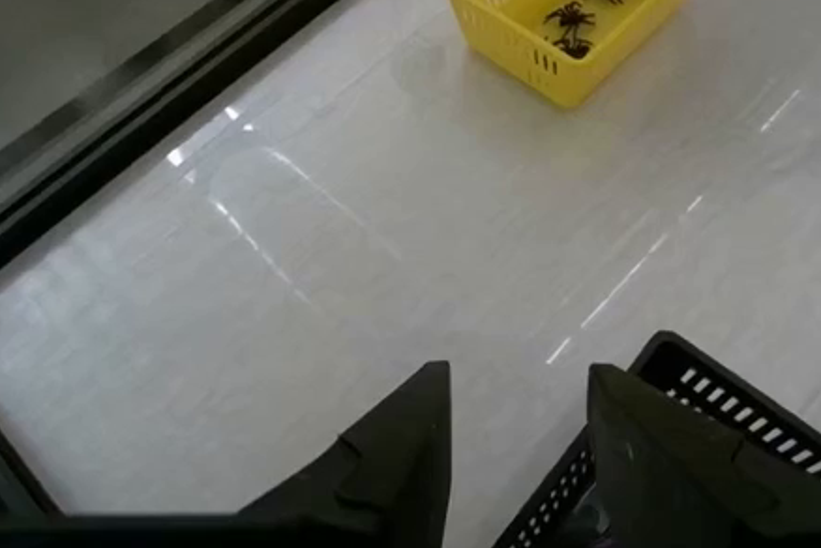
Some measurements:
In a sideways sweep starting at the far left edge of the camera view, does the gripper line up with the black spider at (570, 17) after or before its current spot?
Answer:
after
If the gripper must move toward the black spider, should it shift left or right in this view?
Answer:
right
